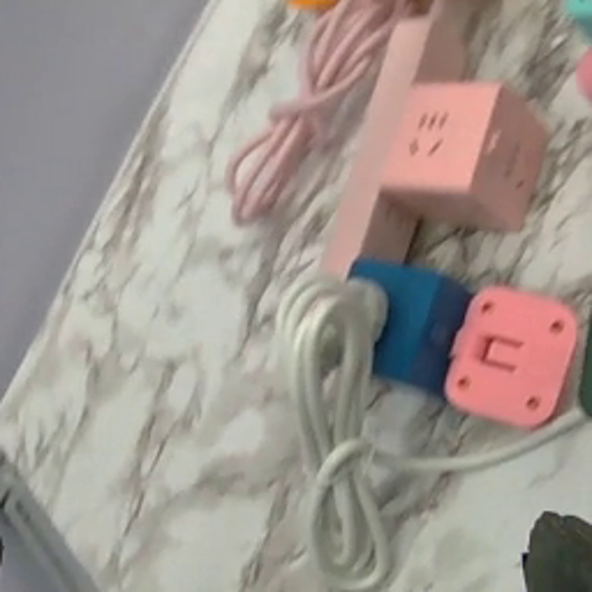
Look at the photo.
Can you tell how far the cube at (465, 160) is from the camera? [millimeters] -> It's 451 millimeters away.
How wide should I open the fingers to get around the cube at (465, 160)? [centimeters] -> Something like 7.8 centimeters.
